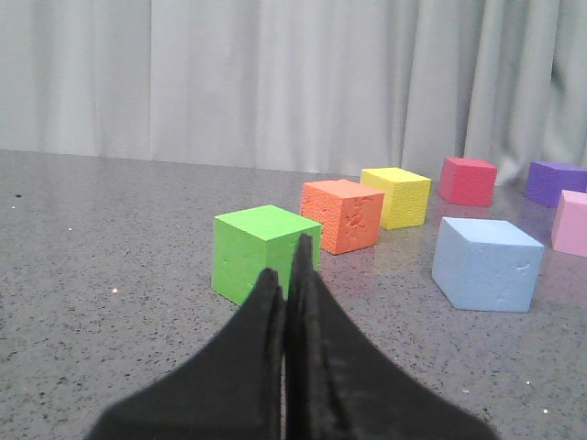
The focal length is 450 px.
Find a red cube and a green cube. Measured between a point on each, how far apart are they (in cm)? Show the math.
Red cube: pixel (468, 179), depth ≈ 65.5 cm
Green cube: pixel (255, 238), depth ≈ 31.3 cm
Difference across the image ≈ 28.5 cm
Depth difference = 65.5 − 31.3 = 34.2 cm
Total distance = √(difference across the image² + depth difference²) = √(28.5² + 34.2²) = 44.5 cm
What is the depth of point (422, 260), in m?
0.451
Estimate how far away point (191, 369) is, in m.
0.071
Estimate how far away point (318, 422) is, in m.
0.065
